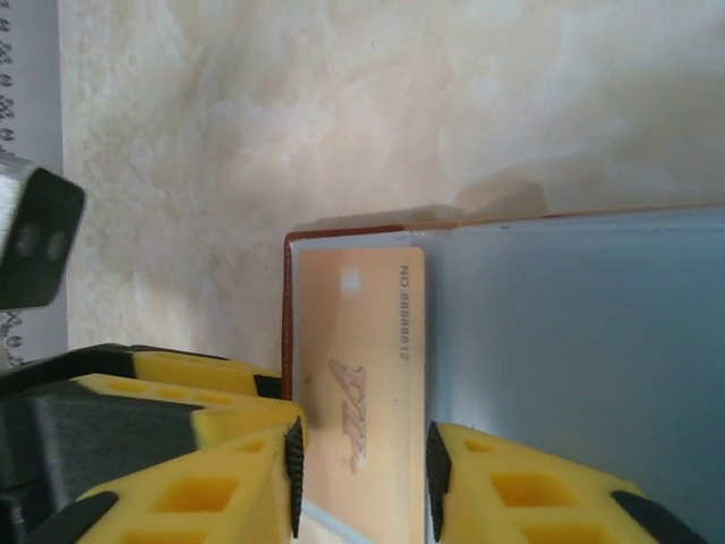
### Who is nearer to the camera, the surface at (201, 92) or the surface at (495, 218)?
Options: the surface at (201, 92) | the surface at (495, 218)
the surface at (495, 218)

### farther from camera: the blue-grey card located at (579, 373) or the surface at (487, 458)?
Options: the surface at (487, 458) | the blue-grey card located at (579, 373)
the blue-grey card located at (579, 373)

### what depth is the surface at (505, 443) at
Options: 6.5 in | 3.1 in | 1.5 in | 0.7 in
3.1 in

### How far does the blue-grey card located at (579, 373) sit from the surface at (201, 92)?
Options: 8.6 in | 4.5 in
8.6 in

